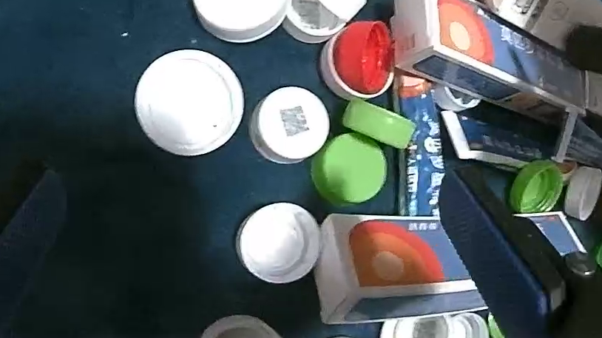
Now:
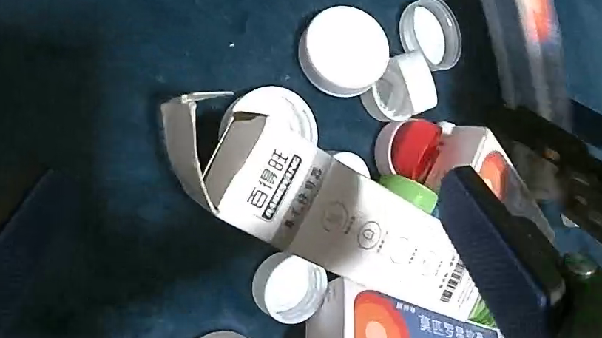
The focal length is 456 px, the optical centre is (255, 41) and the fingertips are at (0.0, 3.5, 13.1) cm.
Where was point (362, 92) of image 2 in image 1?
[277, 24]
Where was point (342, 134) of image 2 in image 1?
[276, 72]
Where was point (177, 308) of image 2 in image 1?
[172, 303]
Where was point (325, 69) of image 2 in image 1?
[220, 18]
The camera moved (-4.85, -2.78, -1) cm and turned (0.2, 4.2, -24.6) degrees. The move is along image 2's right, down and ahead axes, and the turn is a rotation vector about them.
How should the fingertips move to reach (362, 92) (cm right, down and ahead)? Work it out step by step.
Same point in image 1: (277, 24)
Lens distortion: small
With the camera's turn undone = (277, 24) rotated by (-0.2, -4.2, 24.6) degrees = (249, 29)
Shift in x = 249 - 362 = -113 px
Pixels from centre = 249 - 255 = -6 px
Depth = (focal length * move right - pixels from centre * move ahead) / shift = (456 * (-4.85) - (-6) * (-1)) / (-113) = (-2211.6 - 6) / (-113) = -2217.6 / (-113) = 19.6 cm
Right of the camera = (x - centre x) * depth / focal length = (362 - 255) * 19.6 / 456 = 4.6 cm
Down from the camera = (y - centre y) * depth / focal length = (92 - 41) * 19.6 / 456 = 2.2 cm
From the fingertips = (right, down, depth) - fingertips = (4.6, 2.2, 19.6) - (0.0, 3.5, 13.1) = (4.6, -1.3, 6.5) cm
Between the fingers? no
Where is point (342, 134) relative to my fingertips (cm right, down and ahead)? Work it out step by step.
Same point in image 1: (276, 72)
Lens distortion: small
With the camera's turn undone = (276, 72) rotated by (-0.2, -4.2, 24.6) degrees = (228, 72)
Shift in x = 228 - 342 = -114 px
Pixels from centre = 228 - 255 = -27 px
Depth = (focal length * move right - pixels from centre * move ahead) / shift = (456 * (-4.85) - (-27) * (-1)) / (-114) = (-2211.6 - 27) / (-114) = -2238.6 / (-114) = 19.6 cm
Right of the camera = (x - centre x) * depth / focal length = (342 - 255) * 19.6 / 456 = 3.7 cm
Down from the camera = (y - centre y) * depth / focal length = (134 - 41) * 19.6 / 456 = 4.0 cm
From the fingertips = (right, down, depth) - fingertips = (3.7, 4.0, 19.6) - (0.0, 3.5, 13.1) = (3.7, 0.5, 6.5) cm
Between the fingers? no
